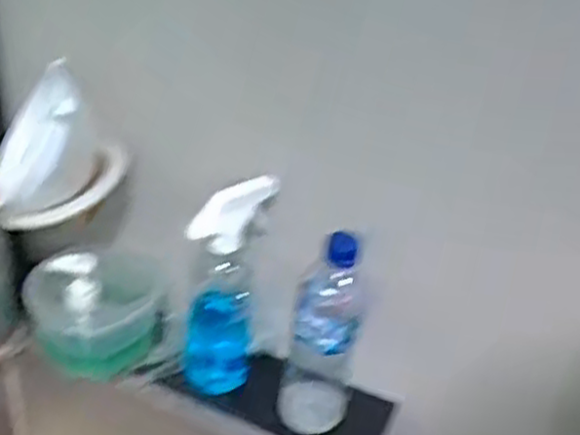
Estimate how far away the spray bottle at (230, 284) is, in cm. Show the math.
Opposite edges: (241, 181), (205, 395)
True span ≈ 21.9 cm
Apparent span = √((241 - 205)² + (395 - 181)²) = 217 px
Focal length ≈ 770 px
Depth = focal length · true span / apparent span = 770 · 21.9 / 217 = 77.7 cm
